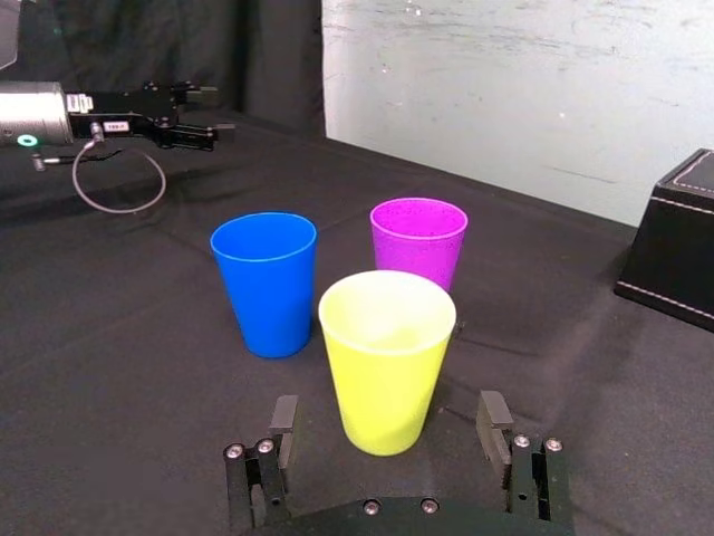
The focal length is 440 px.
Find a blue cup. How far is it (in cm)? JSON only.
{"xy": [271, 300], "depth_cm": 25.9}
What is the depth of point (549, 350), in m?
0.301
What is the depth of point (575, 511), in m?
0.206
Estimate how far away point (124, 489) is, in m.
0.213
